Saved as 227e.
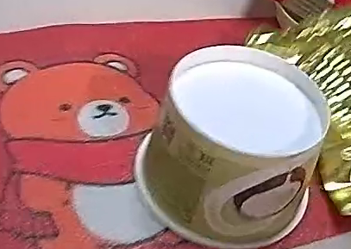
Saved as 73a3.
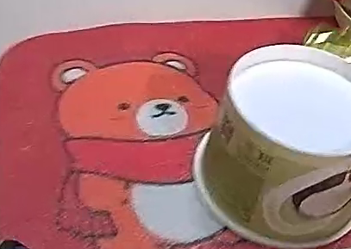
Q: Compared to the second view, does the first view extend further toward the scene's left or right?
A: right
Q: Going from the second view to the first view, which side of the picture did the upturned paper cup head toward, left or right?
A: left
